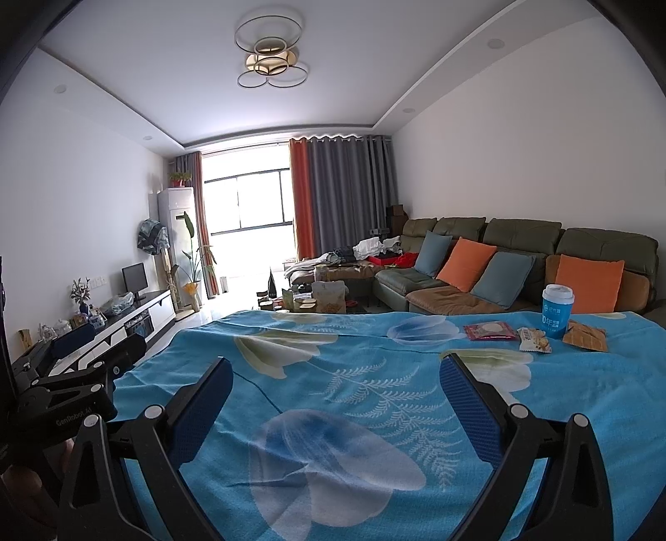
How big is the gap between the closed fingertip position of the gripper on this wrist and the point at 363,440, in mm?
77

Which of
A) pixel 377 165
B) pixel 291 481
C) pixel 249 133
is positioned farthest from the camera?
pixel 377 165

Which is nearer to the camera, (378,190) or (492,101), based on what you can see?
(492,101)

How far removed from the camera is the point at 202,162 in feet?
10.541

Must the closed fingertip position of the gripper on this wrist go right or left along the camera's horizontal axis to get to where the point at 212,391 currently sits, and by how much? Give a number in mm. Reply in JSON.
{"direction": "left", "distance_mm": 47}

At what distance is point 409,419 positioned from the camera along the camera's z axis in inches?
6.75

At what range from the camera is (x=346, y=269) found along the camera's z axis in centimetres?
246.6

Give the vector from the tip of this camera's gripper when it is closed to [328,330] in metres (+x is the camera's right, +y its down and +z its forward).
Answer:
(-0.011, 0.021, 0.218)

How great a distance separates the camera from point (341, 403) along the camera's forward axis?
0.650 ft

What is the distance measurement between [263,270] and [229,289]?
63.3 centimetres

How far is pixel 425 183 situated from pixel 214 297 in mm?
3273

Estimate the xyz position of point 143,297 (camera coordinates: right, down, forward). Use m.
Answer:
(-2.034, 0.101, 2.159)

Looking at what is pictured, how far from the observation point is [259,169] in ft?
11.541

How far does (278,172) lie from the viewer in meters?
3.598

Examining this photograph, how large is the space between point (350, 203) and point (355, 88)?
1.806 m

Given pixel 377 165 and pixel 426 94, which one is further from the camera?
pixel 377 165

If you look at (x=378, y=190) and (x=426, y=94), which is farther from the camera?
(x=378, y=190)

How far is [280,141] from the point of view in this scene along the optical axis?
3324 millimetres

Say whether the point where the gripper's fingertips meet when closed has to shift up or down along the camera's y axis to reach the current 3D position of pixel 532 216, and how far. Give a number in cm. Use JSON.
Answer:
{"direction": "up", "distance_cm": 54.4}

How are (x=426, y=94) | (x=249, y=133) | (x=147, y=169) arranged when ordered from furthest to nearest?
(x=249, y=133), (x=147, y=169), (x=426, y=94)

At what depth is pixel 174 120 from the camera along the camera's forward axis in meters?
2.002

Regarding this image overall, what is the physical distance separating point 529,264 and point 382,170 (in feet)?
9.733

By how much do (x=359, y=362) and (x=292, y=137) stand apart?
383.4cm

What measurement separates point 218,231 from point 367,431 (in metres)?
4.083

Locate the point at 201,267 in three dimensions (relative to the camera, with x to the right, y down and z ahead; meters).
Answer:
(-1.859, -0.291, 3.220)

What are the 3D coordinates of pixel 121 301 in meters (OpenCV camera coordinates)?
(-1.959, 0.117, 1.736)

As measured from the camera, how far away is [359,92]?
211.5 centimetres
